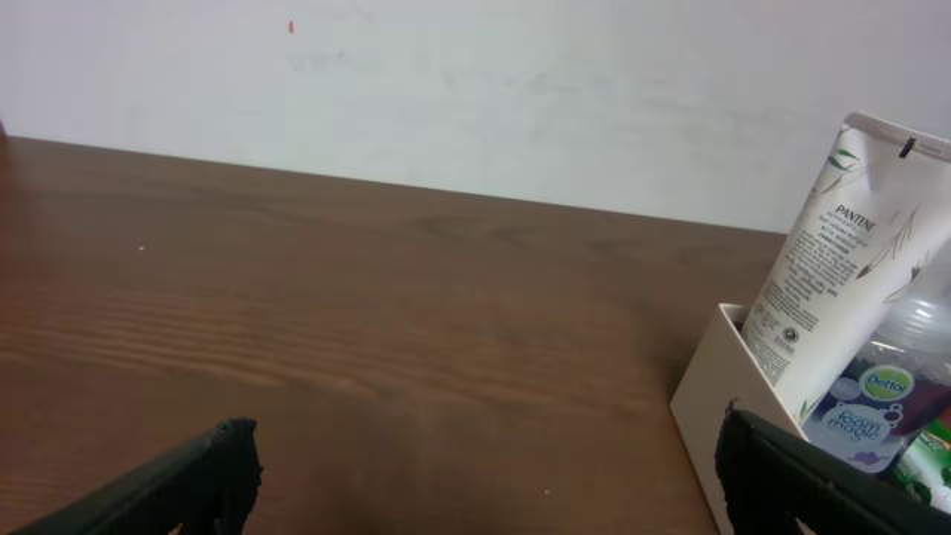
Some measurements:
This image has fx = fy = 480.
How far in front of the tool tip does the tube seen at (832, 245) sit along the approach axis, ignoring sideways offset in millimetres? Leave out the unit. 143
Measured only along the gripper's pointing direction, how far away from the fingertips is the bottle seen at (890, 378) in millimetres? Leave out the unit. 137
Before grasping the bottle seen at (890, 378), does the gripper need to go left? No.
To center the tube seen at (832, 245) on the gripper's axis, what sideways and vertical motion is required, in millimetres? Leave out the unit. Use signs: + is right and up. [172, -20]
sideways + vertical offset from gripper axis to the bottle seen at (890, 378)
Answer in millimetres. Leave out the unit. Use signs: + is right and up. [224, -96]
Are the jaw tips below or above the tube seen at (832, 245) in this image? Below.
